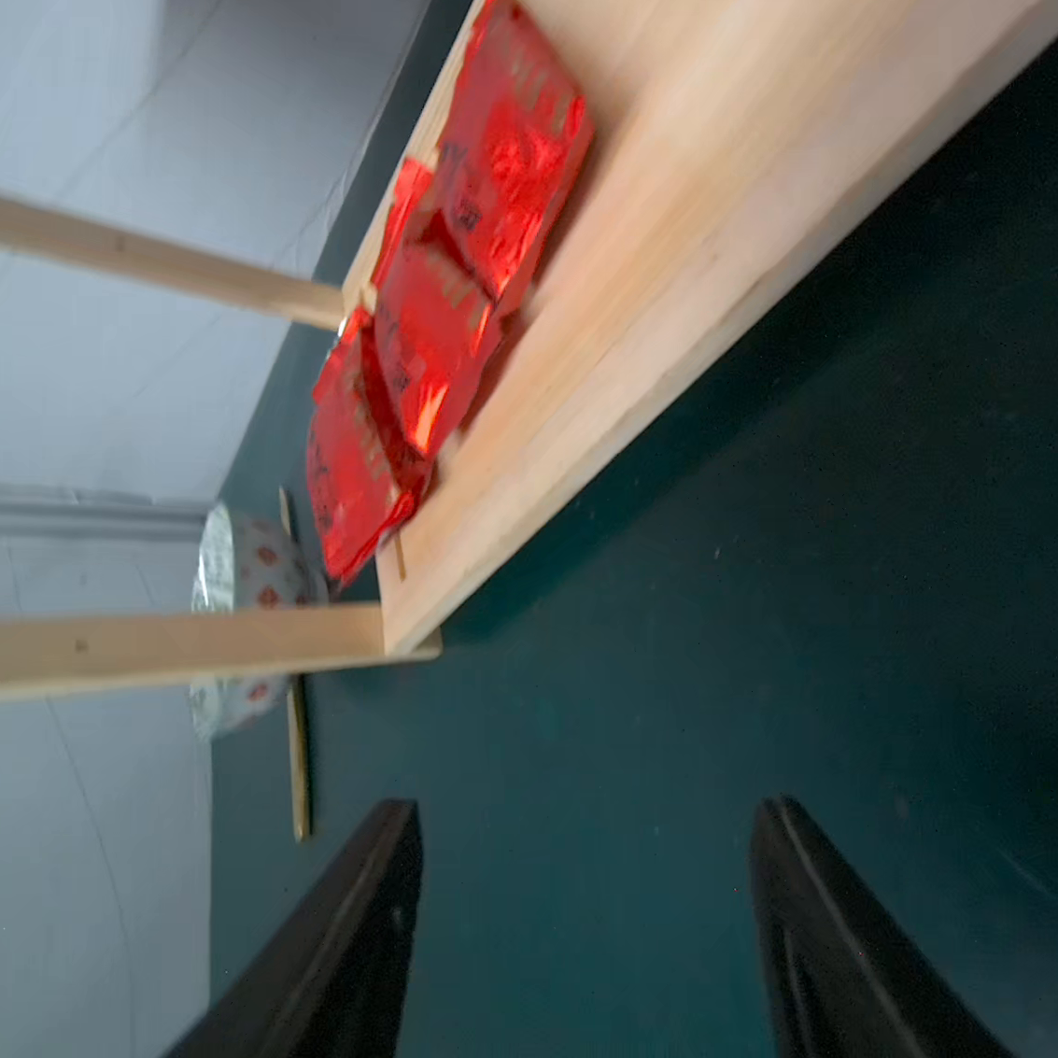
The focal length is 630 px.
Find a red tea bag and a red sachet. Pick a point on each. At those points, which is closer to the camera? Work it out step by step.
Red tea bag: at (515, 137), depth ≈ 16.7 cm
Red sachet: at (434, 308), depth ≈ 19.9 cm
Comparison: 16.7 < 19.9
Closer: red tea bag
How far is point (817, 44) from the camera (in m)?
0.124
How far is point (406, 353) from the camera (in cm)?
20.8
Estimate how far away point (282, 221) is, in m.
0.435
